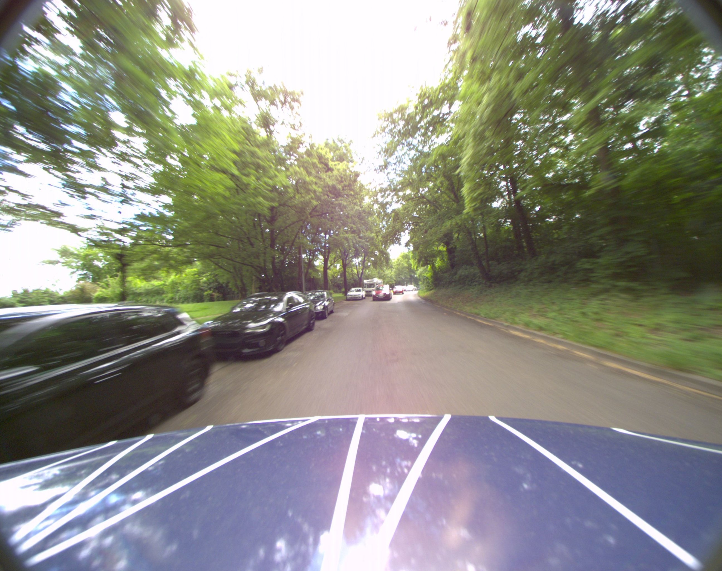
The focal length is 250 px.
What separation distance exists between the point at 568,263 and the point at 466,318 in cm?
537

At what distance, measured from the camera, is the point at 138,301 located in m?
36.2

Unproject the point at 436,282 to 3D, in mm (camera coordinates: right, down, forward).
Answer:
(8164, -694, 27785)

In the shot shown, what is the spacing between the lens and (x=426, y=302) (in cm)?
2141

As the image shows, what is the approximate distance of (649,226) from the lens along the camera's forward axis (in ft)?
27.4

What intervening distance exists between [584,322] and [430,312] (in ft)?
26.4

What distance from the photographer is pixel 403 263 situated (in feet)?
260

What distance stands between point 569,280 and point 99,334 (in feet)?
46.5

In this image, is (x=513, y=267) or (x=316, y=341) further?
(x=513, y=267)

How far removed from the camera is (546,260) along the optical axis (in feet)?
41.1

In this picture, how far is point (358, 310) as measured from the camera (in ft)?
56.6

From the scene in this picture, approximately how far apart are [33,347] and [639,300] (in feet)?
36.6

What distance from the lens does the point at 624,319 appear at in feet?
20.6

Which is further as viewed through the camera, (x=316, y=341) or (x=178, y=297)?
(x=178, y=297)

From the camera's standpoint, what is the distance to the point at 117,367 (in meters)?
2.49

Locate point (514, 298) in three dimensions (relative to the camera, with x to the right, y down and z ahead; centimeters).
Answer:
(690, 45, 1151)

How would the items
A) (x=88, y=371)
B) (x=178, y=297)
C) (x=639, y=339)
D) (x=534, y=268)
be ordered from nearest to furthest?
1. (x=88, y=371)
2. (x=639, y=339)
3. (x=534, y=268)
4. (x=178, y=297)

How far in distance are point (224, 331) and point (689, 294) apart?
11.7 m

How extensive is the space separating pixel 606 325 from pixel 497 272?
9063 millimetres

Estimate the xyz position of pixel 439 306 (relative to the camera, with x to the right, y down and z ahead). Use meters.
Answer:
(5.11, 1.22, 16.87)

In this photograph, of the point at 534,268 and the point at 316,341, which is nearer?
the point at 316,341

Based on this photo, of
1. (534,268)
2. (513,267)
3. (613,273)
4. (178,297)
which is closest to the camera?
(613,273)

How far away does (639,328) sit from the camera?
5.62 metres
